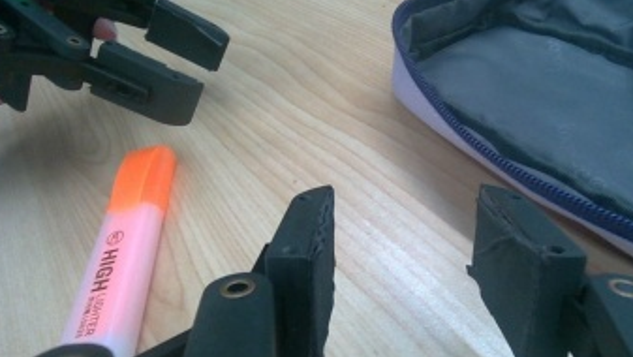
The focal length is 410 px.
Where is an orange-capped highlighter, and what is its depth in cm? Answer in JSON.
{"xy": [104, 322], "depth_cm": 14.1}
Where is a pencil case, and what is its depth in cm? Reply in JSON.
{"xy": [523, 76], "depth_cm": 20.4}
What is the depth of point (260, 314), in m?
0.061
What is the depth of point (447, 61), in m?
0.213
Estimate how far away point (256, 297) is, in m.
0.065
